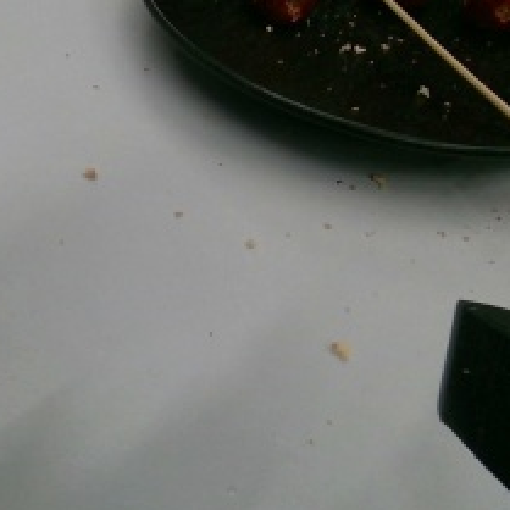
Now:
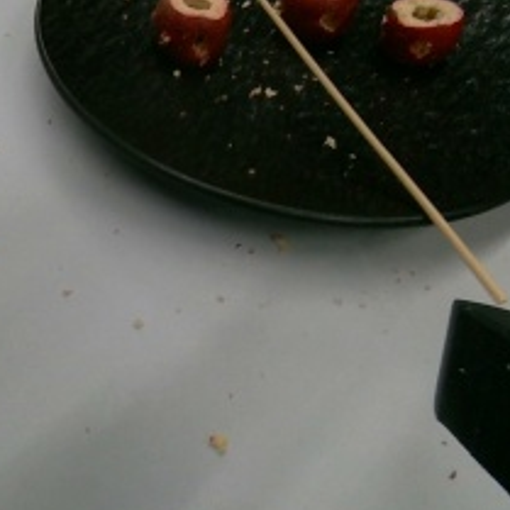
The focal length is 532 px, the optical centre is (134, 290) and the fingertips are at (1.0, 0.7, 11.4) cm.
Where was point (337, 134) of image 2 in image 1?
[429, 85]
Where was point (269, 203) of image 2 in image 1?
[380, 130]
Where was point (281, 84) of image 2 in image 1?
[368, 43]
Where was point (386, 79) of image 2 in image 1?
[469, 43]
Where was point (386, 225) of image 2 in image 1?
[495, 154]
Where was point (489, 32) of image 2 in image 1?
out of view
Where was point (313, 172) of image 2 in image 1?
[412, 114]
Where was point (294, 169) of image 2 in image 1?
[394, 110]
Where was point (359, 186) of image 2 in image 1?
[461, 126]
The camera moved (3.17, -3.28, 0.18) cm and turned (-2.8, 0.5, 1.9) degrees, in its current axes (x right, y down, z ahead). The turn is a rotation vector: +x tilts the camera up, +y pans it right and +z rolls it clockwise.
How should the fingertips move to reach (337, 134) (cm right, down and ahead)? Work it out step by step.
Same point in image 1: (429, 85)
Lens distortion: small
Without the rotation = (429, 85) rotated by (2.8, -0.5, -1.9) degrees = (422, 46)
Shift in y = 46 - 134 = -88 px
Pixels from centre = 46 - 290 = -244 px
Depth = (focal length · move down - pixels from centre · move ahead) / shift = (532 · (-3.28) - (-244) · 0.18) / (-88) = (-1744.96 - (-43.92)) / (-88) = -1701.04 / (-88) = 19.3 cm
Right of the camera = (x - centre x) · depth / focal length = (337 - 134) · 19.3 / 532 = 7.4 cm
Down from the camera = (y - centre y) · depth / focal length = (134 - 290) · 19.3 / 532 = -5.7 cm
From the fingertips = (right, down, depth) - fingertips = (7.4, -5.7, 19.3) - (1.0, 0.7, 11.4) = (6.4, -6.4, 7.9) cm
Between the fingers? no
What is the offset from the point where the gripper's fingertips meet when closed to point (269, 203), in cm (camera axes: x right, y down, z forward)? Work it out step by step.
Same point in image 1: (380, 130)
Lens distortion: small
Without the rotation = (380, 130) rotated by (2.8, -0.5, -1.9) degrees = (372, 94)
Shift in y = 94 - 203 = -109 px
Pixels from centre = 94 - 290 = -196 px
Depth = (focal length · move down - pixels from centre · move ahead) / shift = (532 · (-3.28) - (-196) · 0.18) / (-109) = (-1744.96 - (-35.28)) / (-109) = -1709.68 / (-109) = 15.7 cm
Right of the camera = (x - centre x) · depth / focal length = (269 - 134) · 15.7 / 532 = 4.0 cm
Down from the camera = (y - centre y) · depth / focal length = (203 - 290) · 15.7 / 532 = -2.6 cm
From the fingertips = (right, down, depth) - fingertips = (4.0, -2.6, 15.7) - (1.0, 0.7, 11.4) = (3.0, -3.3, 4.3) cm
Between the fingers? no
